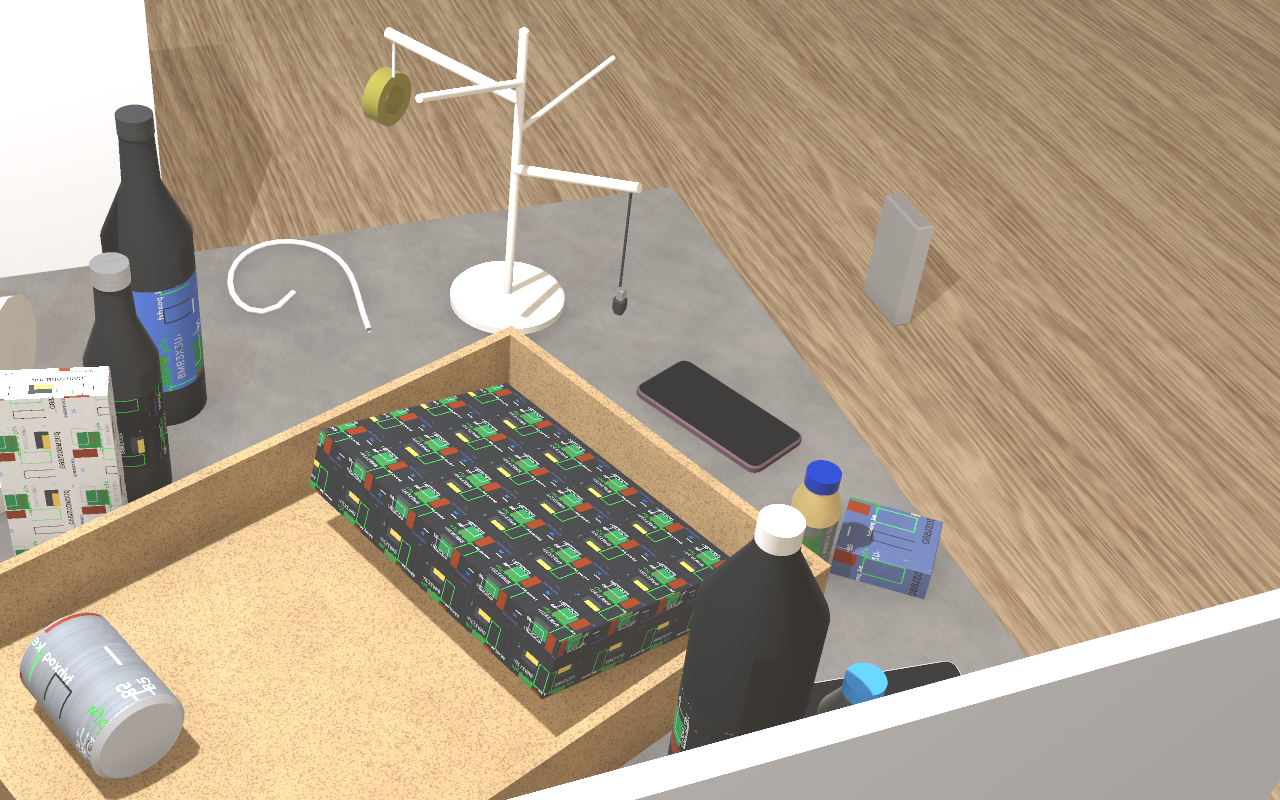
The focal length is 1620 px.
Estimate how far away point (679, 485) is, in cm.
140.3
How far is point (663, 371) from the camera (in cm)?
159.5
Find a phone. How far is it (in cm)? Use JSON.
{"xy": [719, 416], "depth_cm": 155.0}
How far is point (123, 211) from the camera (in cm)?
134.3
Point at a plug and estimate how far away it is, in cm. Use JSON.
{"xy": [620, 301], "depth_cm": 157.6}
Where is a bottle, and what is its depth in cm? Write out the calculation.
Pixel: (752, 638)
Edge pixels: (691, 623), (822, 647)
Size in pixels = √((822 - 691)² + (647 - 623)²) = 133 px
Physical size ≈ 8.5 cm
Distance from the camera = focal length × physical size / size in pixels = 1620 × 8.5 / 133 = 103.5 cm
